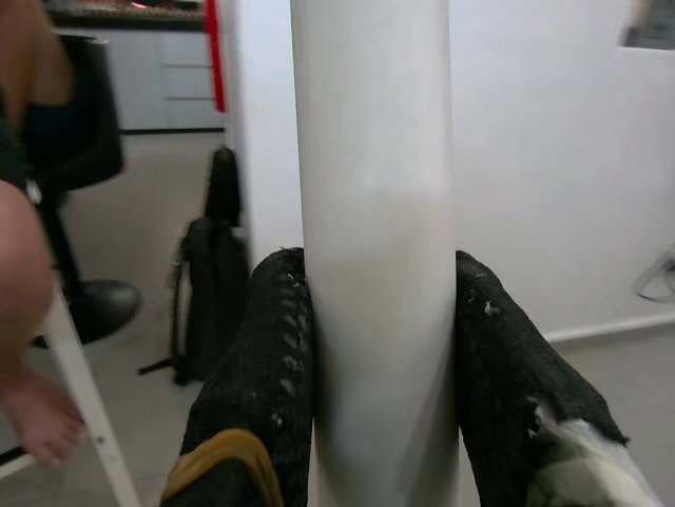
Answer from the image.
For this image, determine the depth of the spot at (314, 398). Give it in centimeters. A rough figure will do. Somewhere near 7 cm.
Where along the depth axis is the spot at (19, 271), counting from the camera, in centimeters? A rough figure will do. 43 cm, roughly.
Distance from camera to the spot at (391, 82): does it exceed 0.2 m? nope
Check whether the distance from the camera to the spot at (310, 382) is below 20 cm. yep
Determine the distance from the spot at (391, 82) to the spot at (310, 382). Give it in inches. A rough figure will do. 2 in or so.
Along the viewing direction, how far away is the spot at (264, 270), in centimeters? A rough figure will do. I'd estimate 9 cm.
